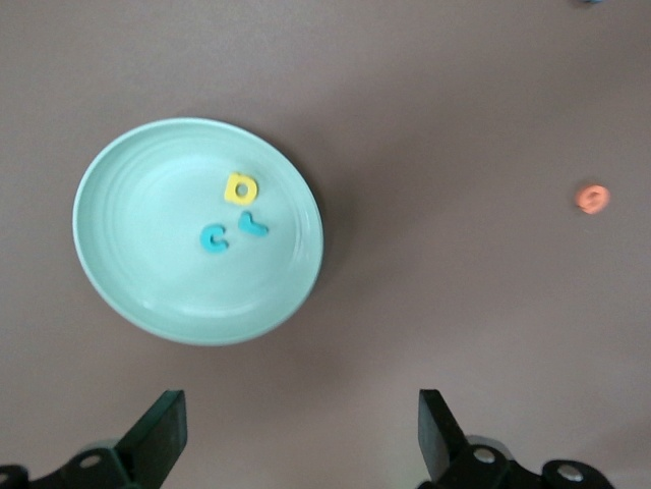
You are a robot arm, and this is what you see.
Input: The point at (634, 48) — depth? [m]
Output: 0.32 m
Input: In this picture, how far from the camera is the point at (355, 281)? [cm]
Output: 37 cm
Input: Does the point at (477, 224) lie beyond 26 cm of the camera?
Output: yes
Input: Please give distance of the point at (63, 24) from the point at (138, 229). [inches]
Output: 6 in
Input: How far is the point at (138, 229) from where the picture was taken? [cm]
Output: 33 cm
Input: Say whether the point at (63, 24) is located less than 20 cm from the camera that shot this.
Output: no
